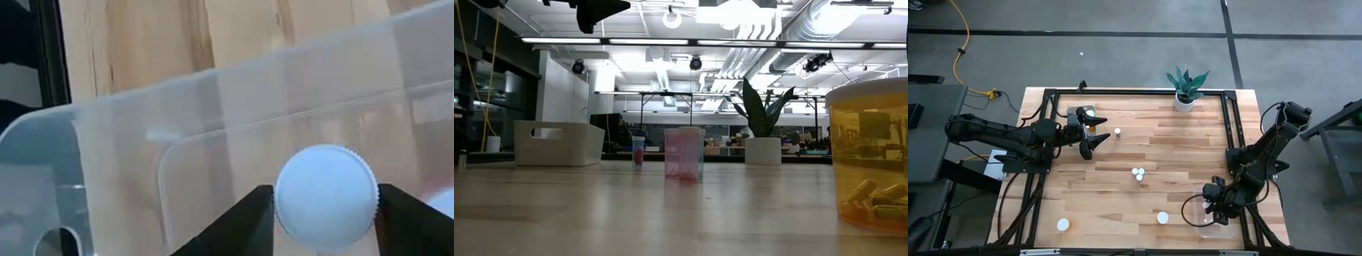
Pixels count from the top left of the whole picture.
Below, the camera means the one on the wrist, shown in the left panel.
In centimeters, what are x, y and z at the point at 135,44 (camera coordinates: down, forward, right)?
(-4.5, 22.8, -4.8)

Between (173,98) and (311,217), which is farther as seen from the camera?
(173,98)

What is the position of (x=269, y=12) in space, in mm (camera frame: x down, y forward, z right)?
(-56, 192, 21)

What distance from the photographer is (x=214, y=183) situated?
20.4cm

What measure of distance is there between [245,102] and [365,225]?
0.11 metres

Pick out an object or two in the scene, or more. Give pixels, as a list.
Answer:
- clear bin [37, 144]

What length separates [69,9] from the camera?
251mm

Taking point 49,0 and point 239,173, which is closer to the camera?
point 239,173

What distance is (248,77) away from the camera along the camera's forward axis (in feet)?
0.65

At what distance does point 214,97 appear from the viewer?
20.5 centimetres

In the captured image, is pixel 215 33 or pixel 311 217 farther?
pixel 215 33

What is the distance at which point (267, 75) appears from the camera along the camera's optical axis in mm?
192

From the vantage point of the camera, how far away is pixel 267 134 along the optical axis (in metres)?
0.19

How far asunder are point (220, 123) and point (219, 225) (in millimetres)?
125

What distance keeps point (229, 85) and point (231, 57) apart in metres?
0.01

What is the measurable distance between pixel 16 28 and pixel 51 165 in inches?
30.25

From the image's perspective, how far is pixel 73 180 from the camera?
0.25 m

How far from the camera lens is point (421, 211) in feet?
0.26
